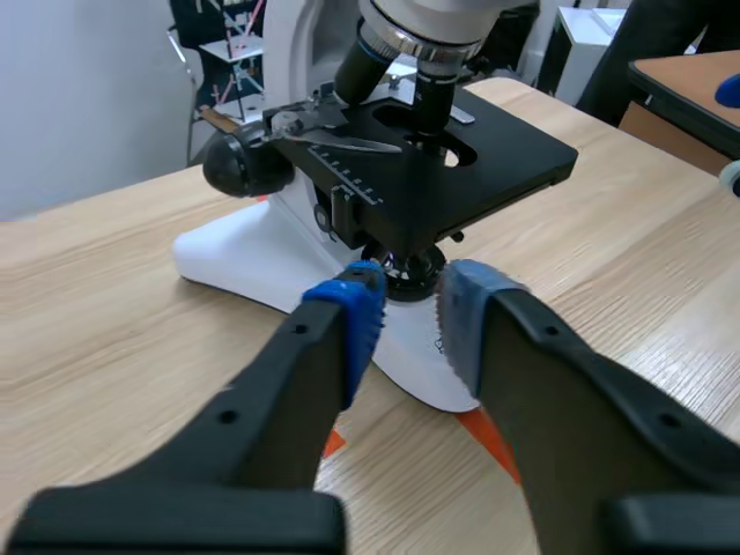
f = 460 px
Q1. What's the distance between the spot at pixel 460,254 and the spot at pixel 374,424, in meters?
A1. 0.213

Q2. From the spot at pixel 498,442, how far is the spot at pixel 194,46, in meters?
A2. 1.239

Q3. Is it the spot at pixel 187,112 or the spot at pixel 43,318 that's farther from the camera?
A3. spot at pixel 187,112

